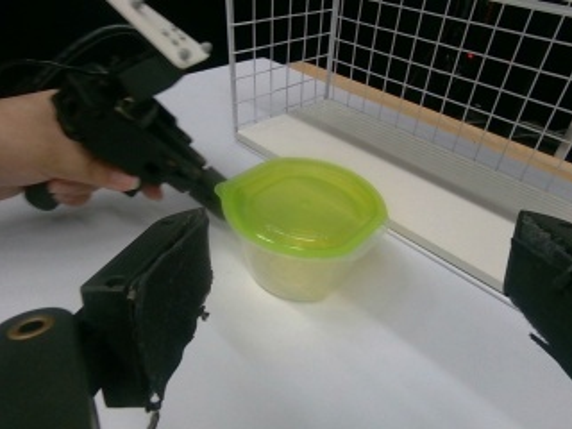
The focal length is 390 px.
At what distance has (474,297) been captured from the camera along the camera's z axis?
277 mm

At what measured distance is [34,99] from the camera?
0.25m

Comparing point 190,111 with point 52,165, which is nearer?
point 52,165

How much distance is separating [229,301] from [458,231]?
19.3cm

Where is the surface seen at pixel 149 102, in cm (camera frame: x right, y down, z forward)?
(-9.4, -7.7, 27.7)

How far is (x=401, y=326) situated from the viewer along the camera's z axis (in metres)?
0.26

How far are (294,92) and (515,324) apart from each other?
0.42 meters

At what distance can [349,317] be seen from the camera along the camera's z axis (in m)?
0.26

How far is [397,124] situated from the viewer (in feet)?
1.60

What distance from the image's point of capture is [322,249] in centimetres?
23.3

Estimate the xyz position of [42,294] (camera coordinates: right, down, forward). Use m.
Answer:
(-0.161, 0.053, 0.271)

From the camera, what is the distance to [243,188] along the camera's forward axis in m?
0.27

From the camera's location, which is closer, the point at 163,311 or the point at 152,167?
the point at 163,311

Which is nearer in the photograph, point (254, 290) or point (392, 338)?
point (392, 338)

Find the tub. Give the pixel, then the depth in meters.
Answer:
[302, 215], 0.266 meters

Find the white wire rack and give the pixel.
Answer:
(442, 81)

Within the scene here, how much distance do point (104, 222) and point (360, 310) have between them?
0.712 ft

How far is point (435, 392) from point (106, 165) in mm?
250

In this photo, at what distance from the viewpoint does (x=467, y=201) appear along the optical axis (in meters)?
0.35
